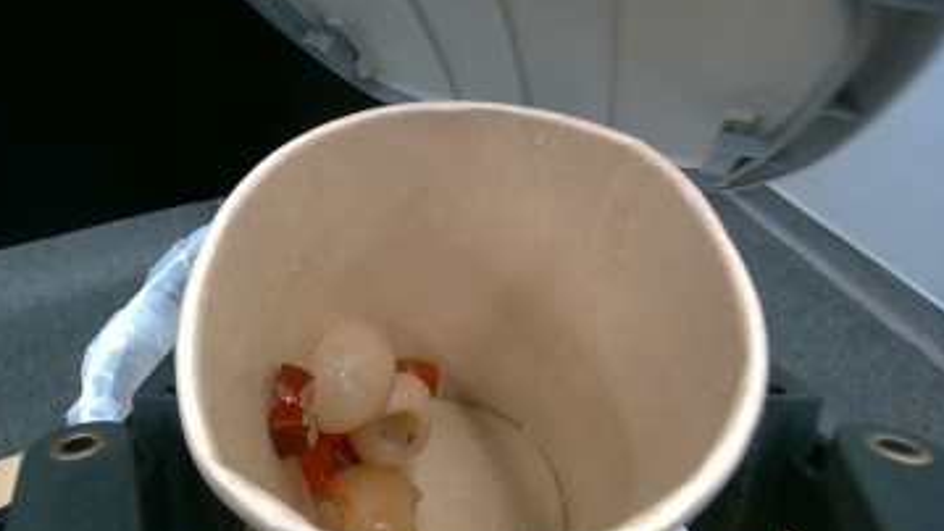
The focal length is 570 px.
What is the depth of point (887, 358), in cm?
123.4
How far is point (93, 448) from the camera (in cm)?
6.5
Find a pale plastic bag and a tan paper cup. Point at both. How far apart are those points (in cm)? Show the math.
Pale plastic bag: at (103, 403), depth: about 17.3 cm
Tan paper cup: at (487, 227), depth: about 12.0 cm
Difference across the image: about 11.8 cm
Depth difference = 17.3 - 12.0 = 5.3 cm
Straight-line distance = sqrt(difference across the image^2 + depth difference^2) = sqrt(11.8^2 + 5.3^2) = 12.9 cm
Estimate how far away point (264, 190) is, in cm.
8.5
